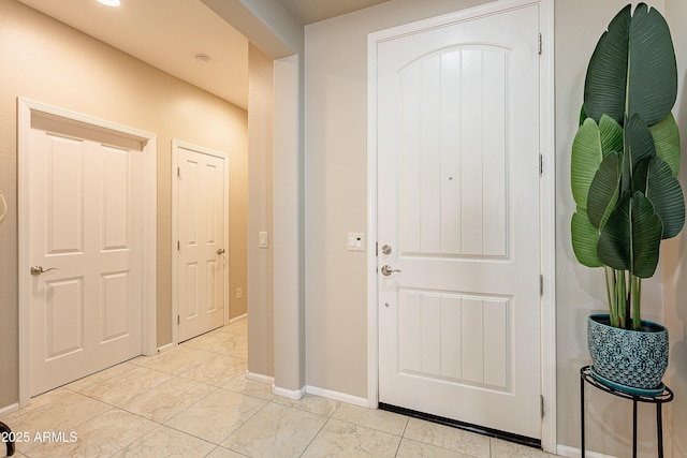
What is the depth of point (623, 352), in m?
1.131
